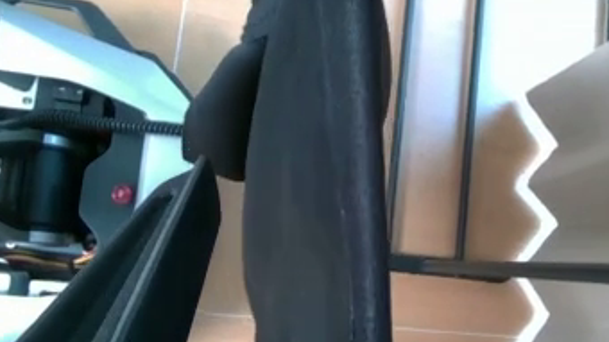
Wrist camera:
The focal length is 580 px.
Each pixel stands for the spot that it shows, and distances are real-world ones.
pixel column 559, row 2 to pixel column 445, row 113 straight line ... 0.40 m
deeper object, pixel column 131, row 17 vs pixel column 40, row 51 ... pixel column 131, row 17
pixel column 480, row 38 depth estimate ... 1.27 m
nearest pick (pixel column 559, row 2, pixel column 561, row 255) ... pixel column 561, row 255
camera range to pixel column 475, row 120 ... 1.25 m
